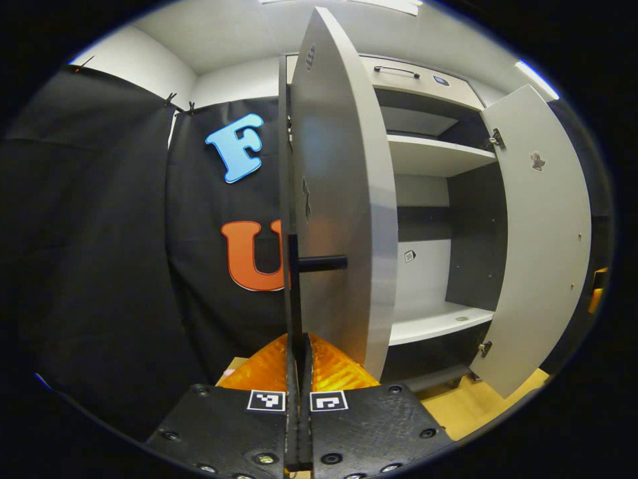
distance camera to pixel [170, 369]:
557 millimeters
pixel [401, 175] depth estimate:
563 millimeters
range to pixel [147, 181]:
594 millimeters
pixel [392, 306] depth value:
112 millimeters
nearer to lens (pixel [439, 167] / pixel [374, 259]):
pixel [374, 259]
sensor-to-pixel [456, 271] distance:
540 millimeters
